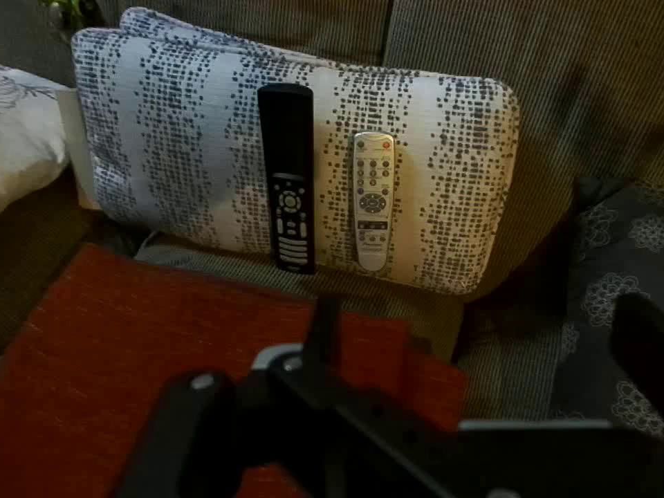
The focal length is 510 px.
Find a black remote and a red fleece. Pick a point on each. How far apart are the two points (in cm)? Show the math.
Black remote: pixel (288, 187), depth: about 58.0 cm
Red fleece: pixel (146, 353), depth: about 55.5 cm
Offset across the image: about 23.9 cm
Depth offset = 58.0 - 55.5 = 2.5 cm
Total distance = sqrt(offset across the image^2 + depth offset^2) = sqrt(23.9^2 + 2.5^2) = 24.0 cm
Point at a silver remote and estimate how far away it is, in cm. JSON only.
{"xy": [373, 200], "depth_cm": 57.9}
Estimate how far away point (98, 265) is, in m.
0.610
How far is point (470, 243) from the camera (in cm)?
61.3
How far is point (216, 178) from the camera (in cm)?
61.8
